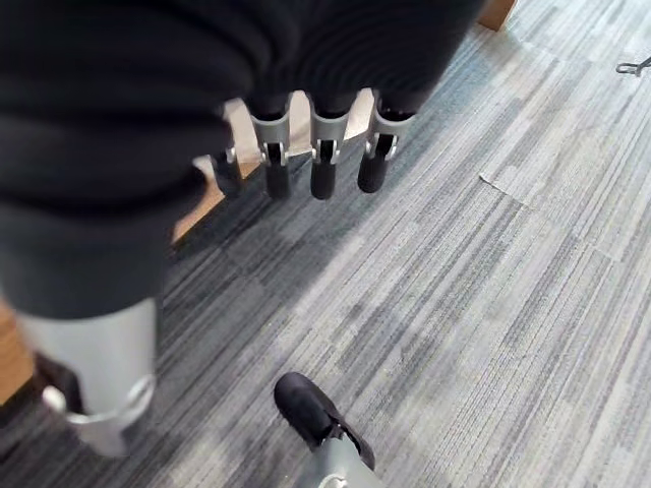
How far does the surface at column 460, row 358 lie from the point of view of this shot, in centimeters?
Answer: 56.2 cm
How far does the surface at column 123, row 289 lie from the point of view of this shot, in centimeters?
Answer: 6.8 cm
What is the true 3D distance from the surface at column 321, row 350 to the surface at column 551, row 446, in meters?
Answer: 0.405 m
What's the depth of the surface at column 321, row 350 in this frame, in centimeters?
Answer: 55.8 cm
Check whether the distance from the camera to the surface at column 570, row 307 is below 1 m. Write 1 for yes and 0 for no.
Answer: 1
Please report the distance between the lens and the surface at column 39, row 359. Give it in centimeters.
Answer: 7.0 cm
